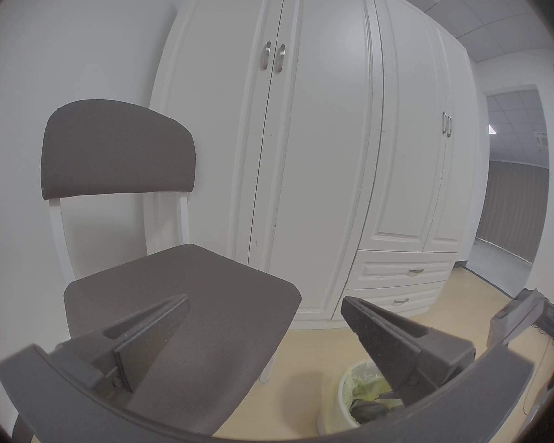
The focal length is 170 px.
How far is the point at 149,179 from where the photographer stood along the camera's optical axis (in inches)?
12.72

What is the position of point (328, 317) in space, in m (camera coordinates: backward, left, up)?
(-0.706, -0.242, -0.441)

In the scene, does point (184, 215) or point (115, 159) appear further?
point (184, 215)

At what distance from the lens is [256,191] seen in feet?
1.688

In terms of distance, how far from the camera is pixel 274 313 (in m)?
0.274

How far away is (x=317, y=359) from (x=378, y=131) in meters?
0.897

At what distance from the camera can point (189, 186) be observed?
447 millimetres

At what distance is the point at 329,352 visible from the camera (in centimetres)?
61.4

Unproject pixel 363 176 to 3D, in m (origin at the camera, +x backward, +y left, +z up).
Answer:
(-0.534, -0.299, 0.152)

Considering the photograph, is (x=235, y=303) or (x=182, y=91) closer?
(x=235, y=303)

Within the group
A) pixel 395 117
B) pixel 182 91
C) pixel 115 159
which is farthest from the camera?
pixel 395 117

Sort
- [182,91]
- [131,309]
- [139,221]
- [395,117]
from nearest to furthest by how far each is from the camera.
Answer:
[131,309]
[182,91]
[395,117]
[139,221]

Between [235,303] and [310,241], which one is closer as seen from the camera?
[235,303]

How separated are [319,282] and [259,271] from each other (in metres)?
0.340

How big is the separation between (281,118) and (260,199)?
25.6 centimetres

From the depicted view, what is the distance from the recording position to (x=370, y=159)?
51.8 cm

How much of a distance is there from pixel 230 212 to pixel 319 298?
0.497m

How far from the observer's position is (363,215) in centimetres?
57.4

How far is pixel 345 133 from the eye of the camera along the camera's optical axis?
48.8cm

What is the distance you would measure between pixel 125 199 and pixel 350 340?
118.5 cm

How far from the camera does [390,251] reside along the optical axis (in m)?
0.630

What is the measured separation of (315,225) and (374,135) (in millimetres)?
374

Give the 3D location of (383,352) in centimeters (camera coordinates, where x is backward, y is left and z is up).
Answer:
(-5.5, -4.7, -5.6)
